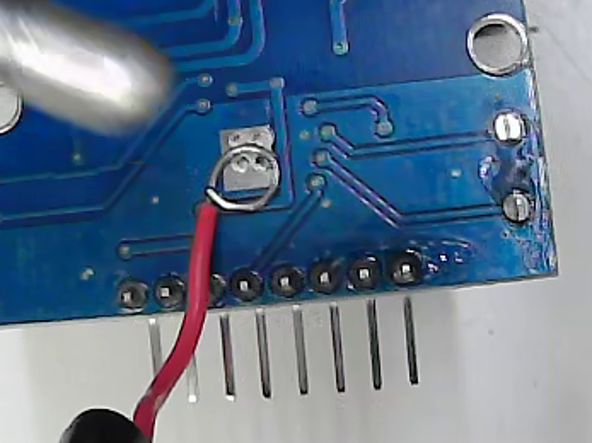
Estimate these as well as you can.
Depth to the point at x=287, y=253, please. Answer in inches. Looks like 6.2in.
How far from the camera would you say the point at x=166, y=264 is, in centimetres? I'd estimate 15.8cm.
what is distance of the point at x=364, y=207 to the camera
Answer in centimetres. Roughly 15.6cm from the viewpoint.
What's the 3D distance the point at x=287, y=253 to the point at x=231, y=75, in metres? 0.025m
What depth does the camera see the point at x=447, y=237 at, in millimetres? Somewhere near 155mm.
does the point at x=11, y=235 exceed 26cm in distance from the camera No
